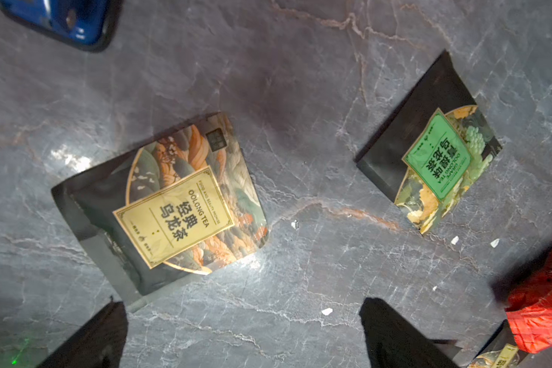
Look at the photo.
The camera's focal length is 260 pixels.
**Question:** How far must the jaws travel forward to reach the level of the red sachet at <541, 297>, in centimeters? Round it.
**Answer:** Looking down the gripper's axis, the fingertips are behind the red sachet at <541, 297> by 8 cm.

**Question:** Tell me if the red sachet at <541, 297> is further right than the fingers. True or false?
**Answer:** true

